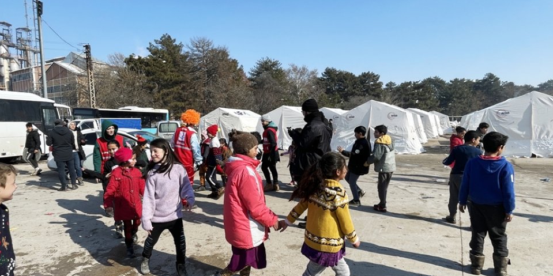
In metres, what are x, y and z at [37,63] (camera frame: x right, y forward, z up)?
(-44.40, 56.50, 13.79)

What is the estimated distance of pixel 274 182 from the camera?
305 inches

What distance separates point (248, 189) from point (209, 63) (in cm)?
3964

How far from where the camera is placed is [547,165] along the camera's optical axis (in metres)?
13.2

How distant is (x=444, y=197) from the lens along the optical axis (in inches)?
288

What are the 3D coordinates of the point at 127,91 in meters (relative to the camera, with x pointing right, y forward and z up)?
(-16.31, 33.90, 5.03)

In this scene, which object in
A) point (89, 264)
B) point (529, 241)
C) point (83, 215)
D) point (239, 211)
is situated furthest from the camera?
point (83, 215)

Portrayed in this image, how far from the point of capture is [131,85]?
3443 centimetres

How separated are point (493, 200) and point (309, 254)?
2.21 m

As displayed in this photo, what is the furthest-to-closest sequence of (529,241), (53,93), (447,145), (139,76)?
(53,93) → (139,76) → (447,145) → (529,241)

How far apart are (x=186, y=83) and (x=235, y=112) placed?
21.0 m

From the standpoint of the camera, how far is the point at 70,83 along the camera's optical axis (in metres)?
36.2

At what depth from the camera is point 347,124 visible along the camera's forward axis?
62.3ft

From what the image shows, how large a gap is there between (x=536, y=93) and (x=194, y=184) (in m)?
17.0

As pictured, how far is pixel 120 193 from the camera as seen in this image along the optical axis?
3.92 m

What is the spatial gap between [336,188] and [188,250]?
2.56m

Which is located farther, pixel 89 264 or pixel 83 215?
pixel 83 215

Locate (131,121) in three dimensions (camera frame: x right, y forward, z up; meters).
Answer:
(-10.70, 22.77, 1.18)

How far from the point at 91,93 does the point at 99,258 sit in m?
28.5

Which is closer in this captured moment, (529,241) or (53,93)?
(529,241)

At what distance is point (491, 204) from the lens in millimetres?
3520

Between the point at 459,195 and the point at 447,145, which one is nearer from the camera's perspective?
the point at 459,195

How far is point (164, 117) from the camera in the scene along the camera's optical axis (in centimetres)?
2942
